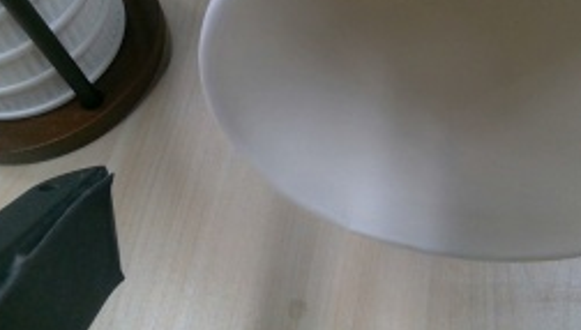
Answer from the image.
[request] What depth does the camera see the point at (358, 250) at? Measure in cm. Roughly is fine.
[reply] 17
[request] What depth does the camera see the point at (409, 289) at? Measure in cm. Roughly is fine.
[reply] 17
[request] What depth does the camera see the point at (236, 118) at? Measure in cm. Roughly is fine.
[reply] 10
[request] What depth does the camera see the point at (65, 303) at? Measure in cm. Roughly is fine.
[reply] 8
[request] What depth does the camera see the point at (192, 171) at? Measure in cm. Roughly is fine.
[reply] 19
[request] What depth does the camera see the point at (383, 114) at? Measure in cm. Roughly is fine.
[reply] 11
